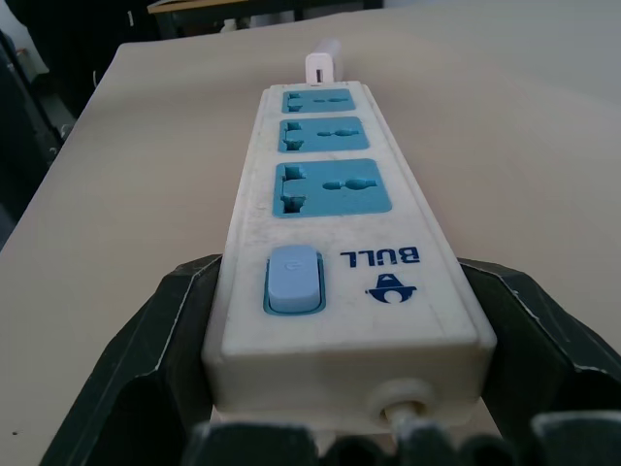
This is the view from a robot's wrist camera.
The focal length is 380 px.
(1) Distance of the surface at (517,359) relative to the surface at (318,281)?
(A) 0.073 m
(B) 0.038 m
Solution: (B)
(2) How far is the surface at (453,332) from the surface at (348,167)?
(A) 0.209 m
(B) 0.143 m
(C) 0.099 m
(D) 0.068 m
Solution: (D)
(3) Which of the surface at (200,275) or the surface at (348,167) is the shorter distance from the camera?
(A) the surface at (200,275)
(B) the surface at (348,167)
Solution: (A)
